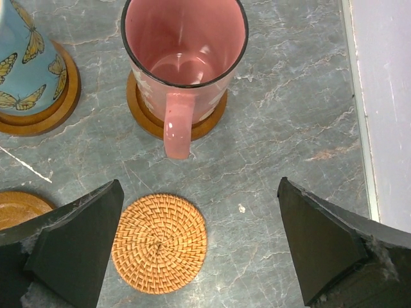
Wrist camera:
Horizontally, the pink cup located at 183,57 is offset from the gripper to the left.
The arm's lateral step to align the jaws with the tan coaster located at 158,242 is 1.7 inches left.
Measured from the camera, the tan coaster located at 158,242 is 11.1 inches away.
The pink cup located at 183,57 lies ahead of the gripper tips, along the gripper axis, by 7.3 inches.
